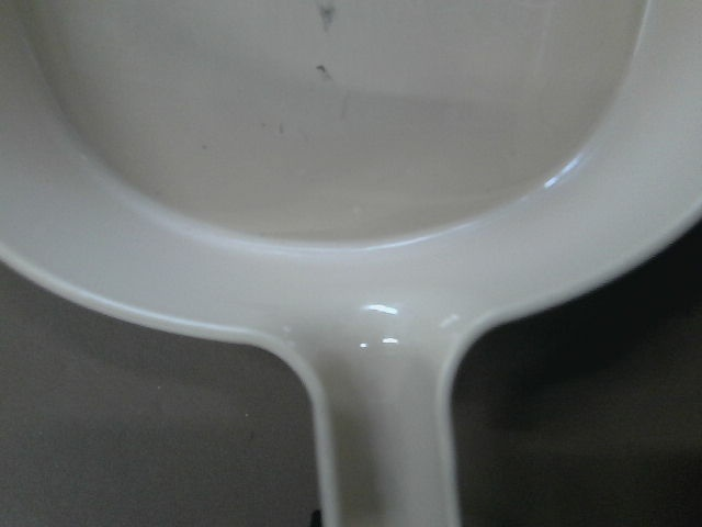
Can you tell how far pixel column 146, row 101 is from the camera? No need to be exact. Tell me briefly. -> I'd estimate 6in.
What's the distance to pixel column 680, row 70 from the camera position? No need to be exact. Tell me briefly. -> I'd say 6in.
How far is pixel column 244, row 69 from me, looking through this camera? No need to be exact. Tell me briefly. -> 6in from the camera.
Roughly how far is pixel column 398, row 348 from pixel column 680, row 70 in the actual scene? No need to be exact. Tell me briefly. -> It comes to 5in.
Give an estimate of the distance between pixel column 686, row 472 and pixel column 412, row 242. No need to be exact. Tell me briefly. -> Somewhere around 5in.
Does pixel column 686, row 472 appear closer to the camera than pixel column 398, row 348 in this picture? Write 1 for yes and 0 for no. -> 0
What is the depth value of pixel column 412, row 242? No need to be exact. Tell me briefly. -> The camera is 6in from pixel column 412, row 242.
